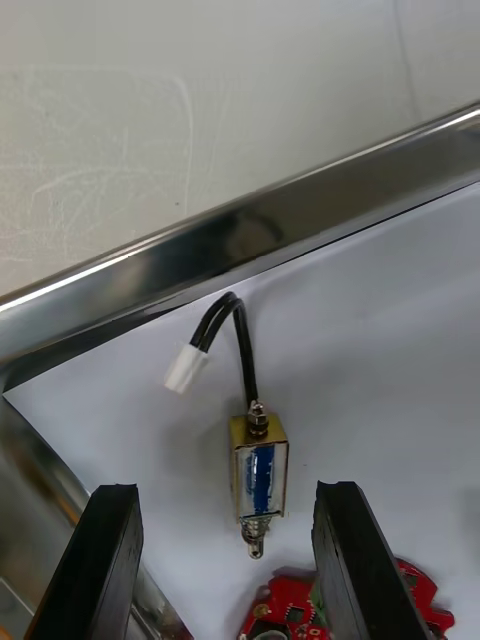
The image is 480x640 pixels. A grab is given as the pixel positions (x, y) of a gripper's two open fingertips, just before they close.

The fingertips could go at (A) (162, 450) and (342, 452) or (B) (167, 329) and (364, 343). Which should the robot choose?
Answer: A

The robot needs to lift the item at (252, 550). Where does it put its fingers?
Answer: [[196, 479], [312, 471]]

